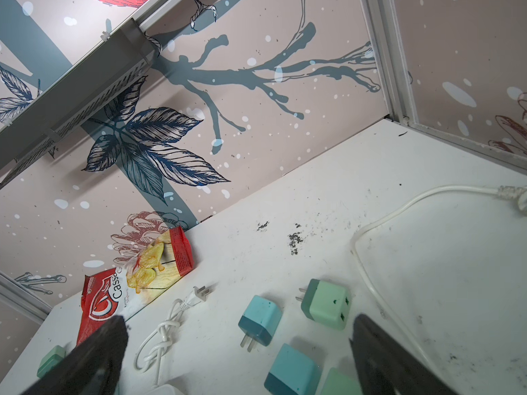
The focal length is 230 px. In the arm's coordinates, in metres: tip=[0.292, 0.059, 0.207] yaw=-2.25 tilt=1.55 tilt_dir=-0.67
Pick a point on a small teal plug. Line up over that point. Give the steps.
Small teal plug: at (295, 372)
Going straight down, the gripper lands: below the image
Offset right in the image ≈ -0.035 m
Offset up in the image ≈ 0.062 m
Image right, in the arm's axes = (cos(yaw), sin(yaw)) = (cos(-2.25), sin(-2.25)) = (-0.628, -0.778)
Image up, in the arm's axes = (-sin(yaw), cos(yaw)) = (0.778, -0.628)
Move = offset right × image right + offset up × image up = -0.035 × (-0.628, -0.778) + 0.062 × (0.778, -0.628) = (0.070, -0.012) m
New position = tip + move = (0.292, 0.059) + (0.070, -0.012) = (0.362, 0.047) m
Distance to move = √(0.070² + (-0.012)²) = 0.071 m
Already lined up (within 0.02 m)? 0.071 ≥ 0.02, so no
